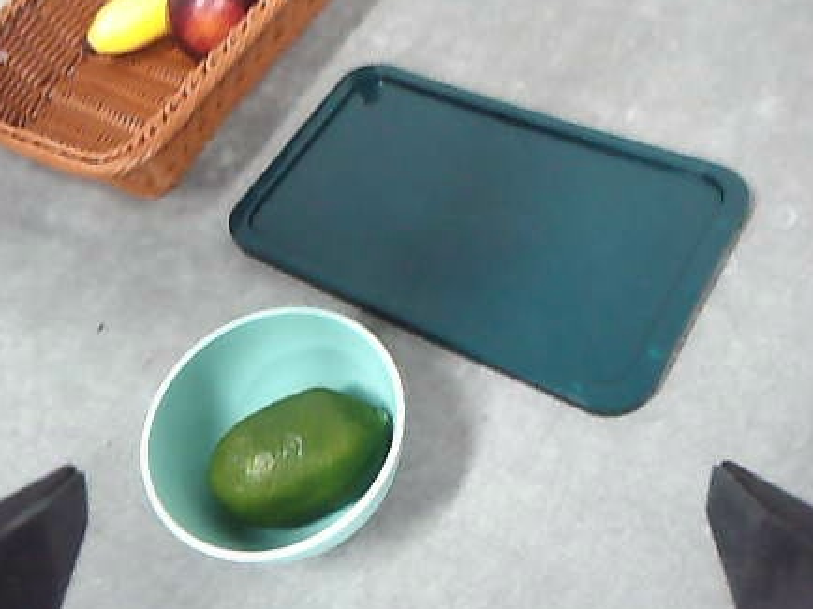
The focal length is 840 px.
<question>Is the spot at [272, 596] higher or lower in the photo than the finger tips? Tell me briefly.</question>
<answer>The spot at [272, 596] is lower in the photo.</answer>
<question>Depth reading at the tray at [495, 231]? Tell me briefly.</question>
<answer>Somewhere near 47 centimeters.</answer>
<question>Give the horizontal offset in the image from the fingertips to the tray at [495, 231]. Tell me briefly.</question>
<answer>Roughly 5 centimeters right.</answer>
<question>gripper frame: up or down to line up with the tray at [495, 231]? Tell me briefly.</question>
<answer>Shift down.</answer>
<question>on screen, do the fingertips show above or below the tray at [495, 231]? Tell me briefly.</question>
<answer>In the photo, the fingertips are below the tray at [495, 231].</answer>
